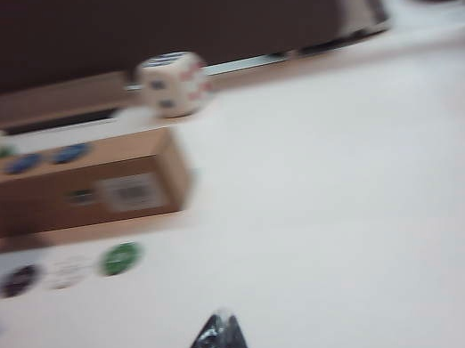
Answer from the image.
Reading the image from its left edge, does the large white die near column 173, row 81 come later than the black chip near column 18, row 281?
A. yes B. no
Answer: A.
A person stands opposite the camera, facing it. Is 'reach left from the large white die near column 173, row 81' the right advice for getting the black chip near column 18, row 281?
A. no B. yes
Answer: A.
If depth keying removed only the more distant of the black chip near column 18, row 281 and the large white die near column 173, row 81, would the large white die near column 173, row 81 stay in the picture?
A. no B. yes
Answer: A.
